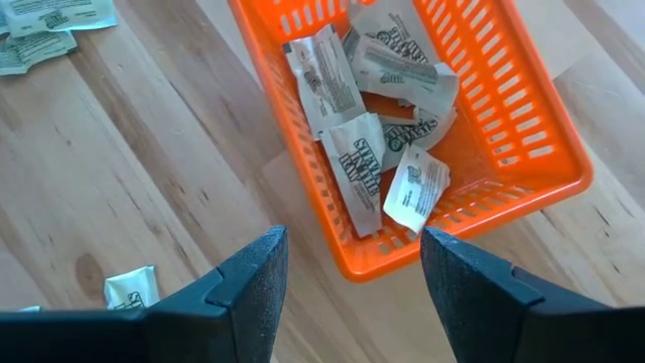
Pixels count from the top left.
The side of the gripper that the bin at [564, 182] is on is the right.
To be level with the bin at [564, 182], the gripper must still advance 3 cm.
